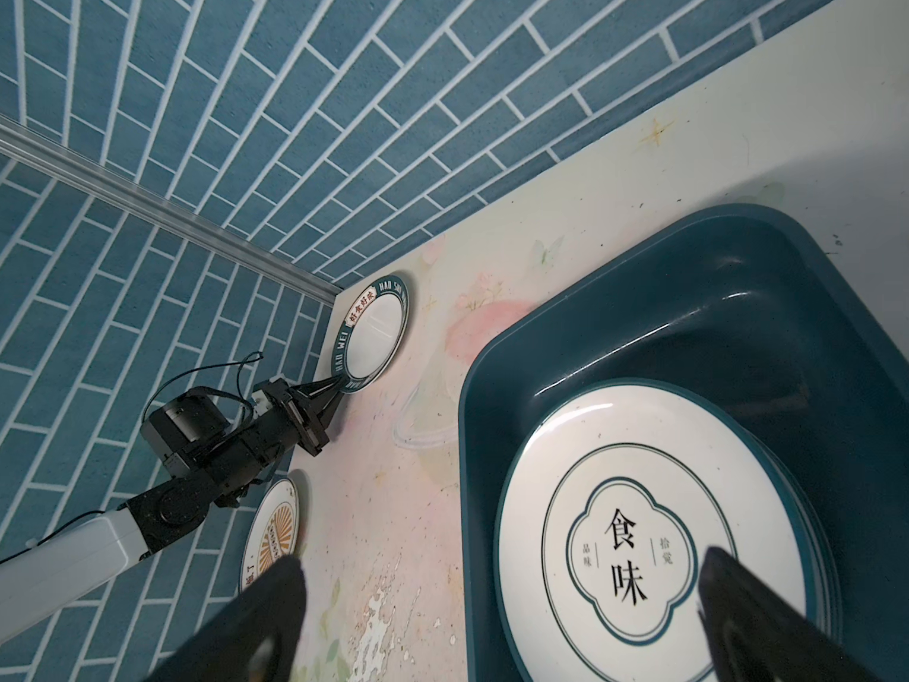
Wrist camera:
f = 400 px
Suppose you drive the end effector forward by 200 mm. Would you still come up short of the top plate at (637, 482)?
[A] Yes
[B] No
B

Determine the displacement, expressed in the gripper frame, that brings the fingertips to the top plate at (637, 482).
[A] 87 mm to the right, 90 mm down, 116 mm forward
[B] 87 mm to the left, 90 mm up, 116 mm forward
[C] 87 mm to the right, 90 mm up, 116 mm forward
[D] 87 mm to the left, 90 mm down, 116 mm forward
A

